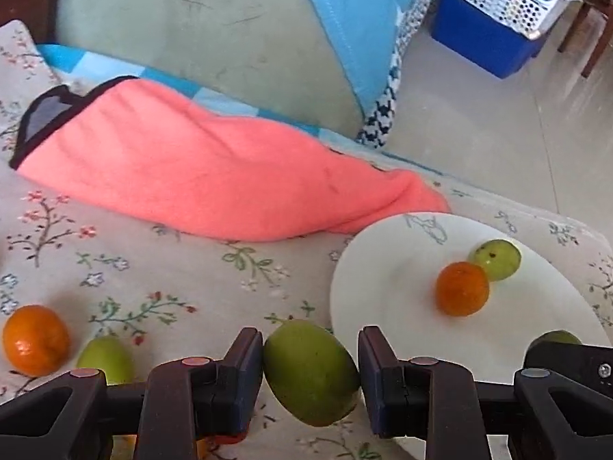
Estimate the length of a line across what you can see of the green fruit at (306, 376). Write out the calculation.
Physical size ~ 2.3 cm
Opposite edges: (279, 401), (341, 345)
Size in the image = sqrt((341 - 279)**2 + (401 - 345)**2) = 84 px
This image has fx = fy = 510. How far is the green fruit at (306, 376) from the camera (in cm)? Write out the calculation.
Distance from the camera = focal length * physical size / size in the image = 510 * 2.3 / 84 = 14.0 cm
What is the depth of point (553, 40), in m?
2.430
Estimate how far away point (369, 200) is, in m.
0.338
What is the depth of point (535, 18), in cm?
148.6
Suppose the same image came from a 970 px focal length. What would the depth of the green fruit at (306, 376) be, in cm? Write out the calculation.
Distance from the camera = focal length * physical size / size in the image = 970 * 2.3 / 84 = 26.6 cm
